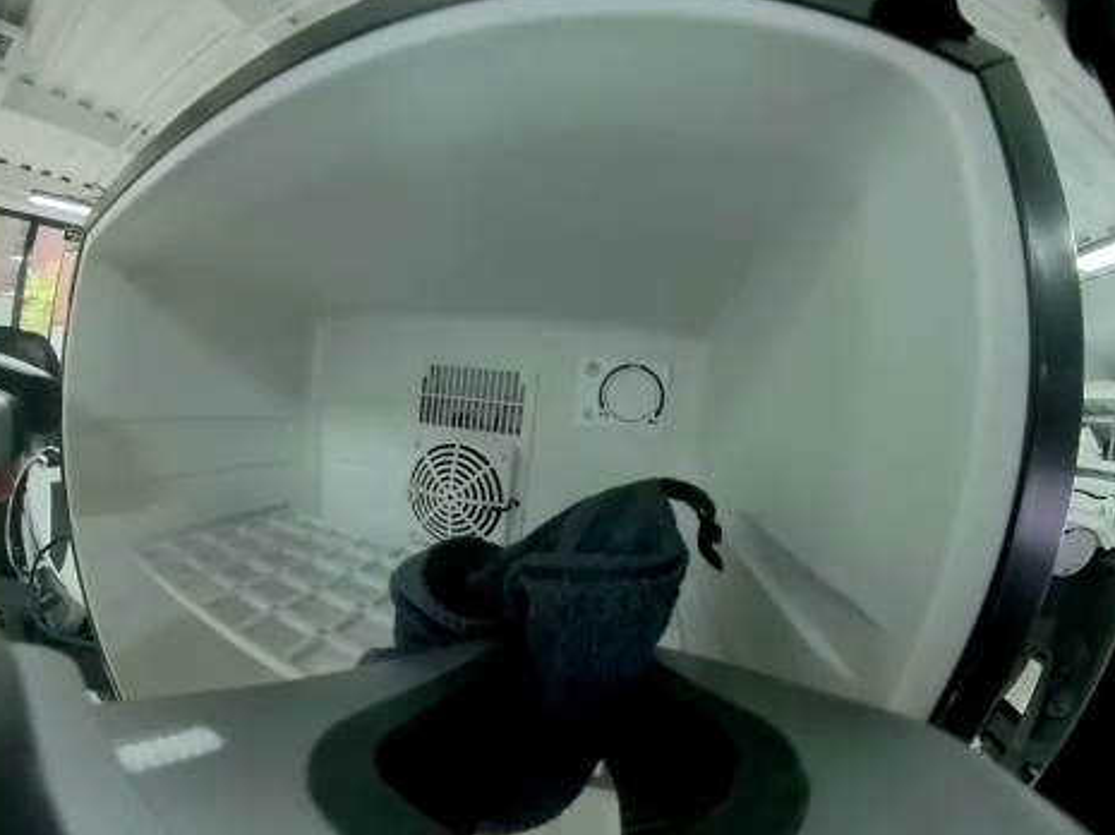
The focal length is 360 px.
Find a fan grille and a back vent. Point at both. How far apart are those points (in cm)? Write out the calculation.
Fan grille: pixel (456, 493), depth ≈ 26.7 cm
Back vent: pixel (468, 399), depth ≈ 27.2 cm
Difference in the image plane ≈ 7.2 cm
Depth difference = 27.2 − 26.7 = 0.5 cm
Total distance = √(difference in the image plane² + depth difference²) = √(7.2² + 0.5²) = 7.2 cm
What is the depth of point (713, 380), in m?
0.209
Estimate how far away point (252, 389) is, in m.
0.243
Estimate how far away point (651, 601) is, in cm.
7.6
